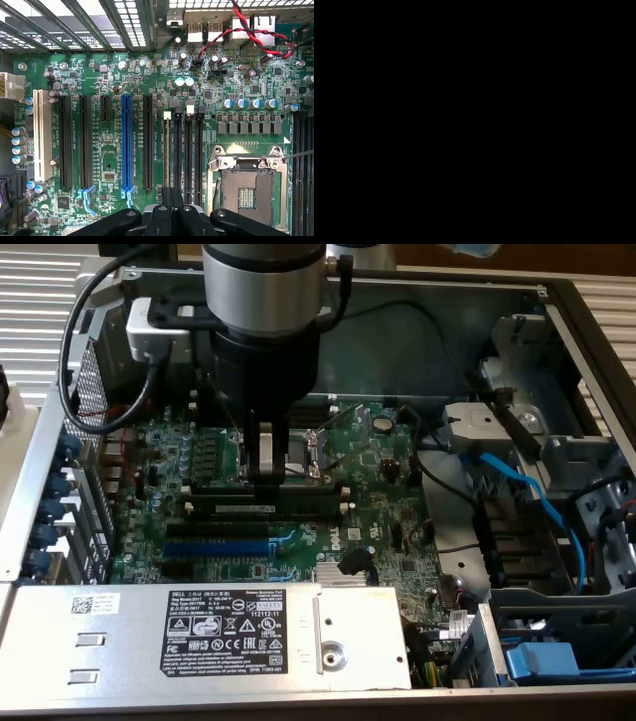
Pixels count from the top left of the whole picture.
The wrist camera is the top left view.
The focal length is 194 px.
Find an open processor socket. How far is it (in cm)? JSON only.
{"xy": [245, 189], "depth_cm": 18.7}
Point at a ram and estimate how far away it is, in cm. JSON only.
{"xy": [168, 152], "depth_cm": 18.5}
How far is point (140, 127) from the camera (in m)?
0.19
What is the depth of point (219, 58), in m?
0.18
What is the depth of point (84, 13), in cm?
12.1
